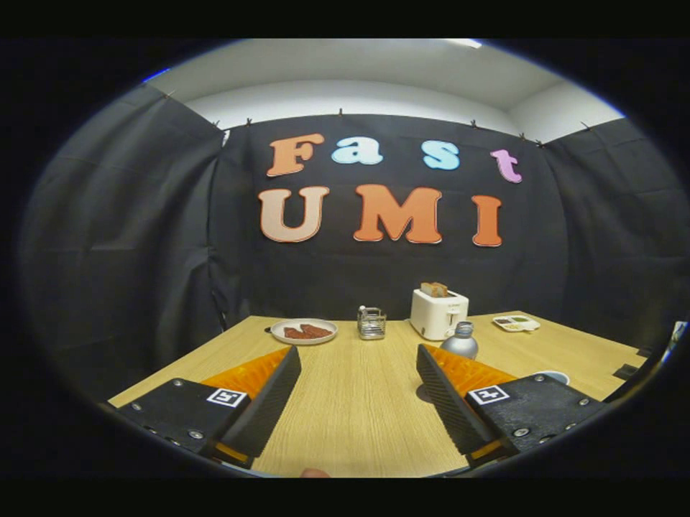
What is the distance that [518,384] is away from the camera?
0.212 feet

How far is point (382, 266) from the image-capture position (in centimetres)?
82.7

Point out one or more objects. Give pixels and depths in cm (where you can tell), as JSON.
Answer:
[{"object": "small flat white tray", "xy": [517, 323], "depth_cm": 62.4}, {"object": "boxy white toaster", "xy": [438, 313], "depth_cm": 58.2}, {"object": "small clear glass holder", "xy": [371, 322]}, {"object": "round white plate", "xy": [304, 331], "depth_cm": 68.3}, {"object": "bottle", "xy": [460, 342], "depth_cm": 32.1}]

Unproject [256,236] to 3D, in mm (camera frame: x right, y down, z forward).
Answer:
(-343, -99, 863)

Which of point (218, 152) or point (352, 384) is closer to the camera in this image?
point (352, 384)

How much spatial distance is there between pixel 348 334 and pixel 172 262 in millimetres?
704

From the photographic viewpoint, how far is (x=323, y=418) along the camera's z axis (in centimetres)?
28.8

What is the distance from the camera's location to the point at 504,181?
30.76 inches

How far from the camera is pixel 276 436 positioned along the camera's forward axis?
0.232 metres

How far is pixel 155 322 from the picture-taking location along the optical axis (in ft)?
2.011

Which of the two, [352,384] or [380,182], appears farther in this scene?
[380,182]

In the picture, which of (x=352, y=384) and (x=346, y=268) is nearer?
(x=352, y=384)

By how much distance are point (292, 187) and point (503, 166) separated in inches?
35.40

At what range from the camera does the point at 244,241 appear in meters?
0.868

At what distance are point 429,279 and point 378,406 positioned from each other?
59.0cm

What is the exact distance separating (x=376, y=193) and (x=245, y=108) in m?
0.921

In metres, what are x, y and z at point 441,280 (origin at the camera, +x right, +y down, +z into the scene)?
(0.355, 0.090, 0.812)

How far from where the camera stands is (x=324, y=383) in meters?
0.411
